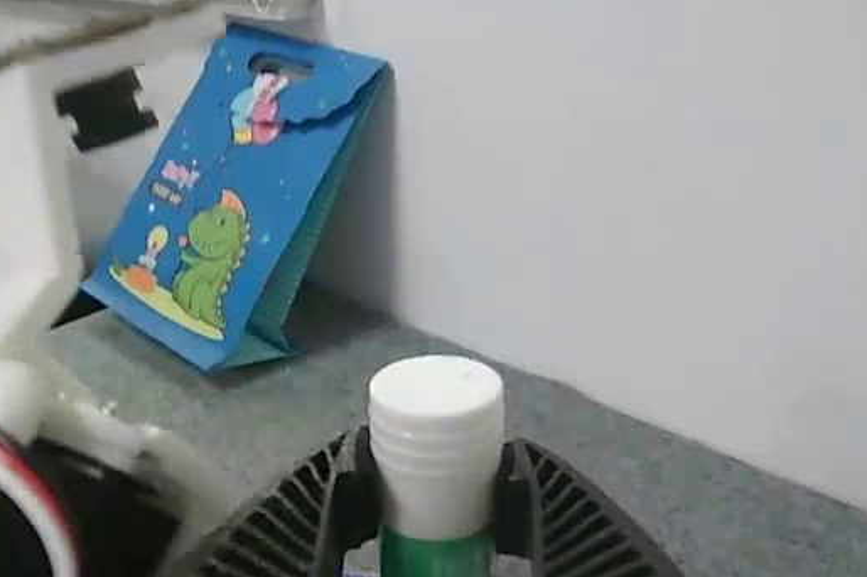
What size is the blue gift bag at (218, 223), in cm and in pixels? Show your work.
Actual size: about 26.4 cm
Endpoints: (175, 352), (282, 35)
Size in pixels = sqrt((282 - 175)^2 + (352 - 35)^2) = 335 px
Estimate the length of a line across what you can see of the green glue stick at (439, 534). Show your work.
Actual size: about 1.8 cm
Endpoints: (382, 534), (490, 534)
Size in pixels = 490 - 382 = 108 px
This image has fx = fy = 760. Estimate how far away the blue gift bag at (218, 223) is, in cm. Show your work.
Depth = focal length * actual size / size in pixels = 760 * 26.4 / 335 = 59.9 cm
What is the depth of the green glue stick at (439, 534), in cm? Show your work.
Depth = focal length * actual size / size in pixels = 760 * 1.8 / 108 = 12.7 cm
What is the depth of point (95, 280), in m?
0.643
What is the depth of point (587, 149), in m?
0.495
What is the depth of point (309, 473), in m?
0.114
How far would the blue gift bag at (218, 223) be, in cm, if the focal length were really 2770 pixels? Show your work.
Depth = focal length * actual size / size in pixels = 2770 * 26.4 / 335 = 218.3 cm
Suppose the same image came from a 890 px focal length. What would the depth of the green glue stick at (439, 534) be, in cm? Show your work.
Depth = focal length * actual size / size in pixels = 890 * 1.8 / 108 = 14.8 cm
